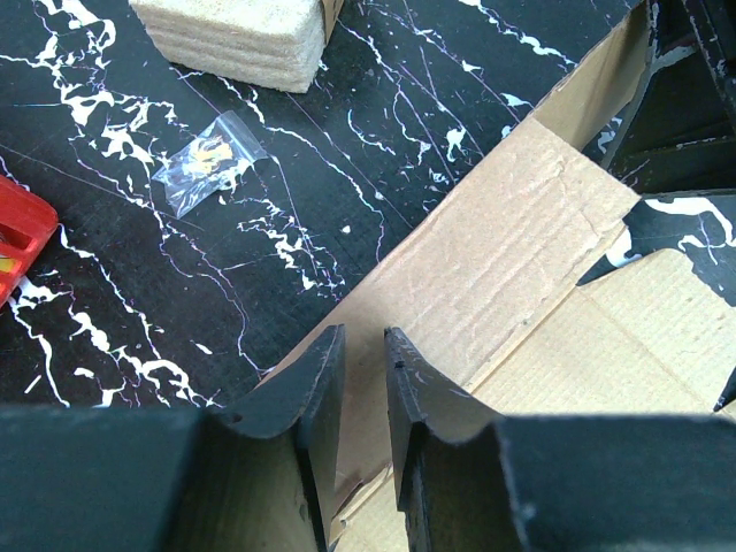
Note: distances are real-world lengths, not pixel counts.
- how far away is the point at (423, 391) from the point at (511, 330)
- 7.1 centimeters
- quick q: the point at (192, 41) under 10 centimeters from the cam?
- no
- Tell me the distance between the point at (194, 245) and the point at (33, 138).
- 13.0 centimeters
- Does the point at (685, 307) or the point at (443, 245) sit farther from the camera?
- the point at (685, 307)
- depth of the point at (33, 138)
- 27.6 centimeters
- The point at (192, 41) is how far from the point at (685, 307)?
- 30.2 centimeters
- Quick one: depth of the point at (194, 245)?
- 25.7 centimeters
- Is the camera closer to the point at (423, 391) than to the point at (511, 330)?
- yes
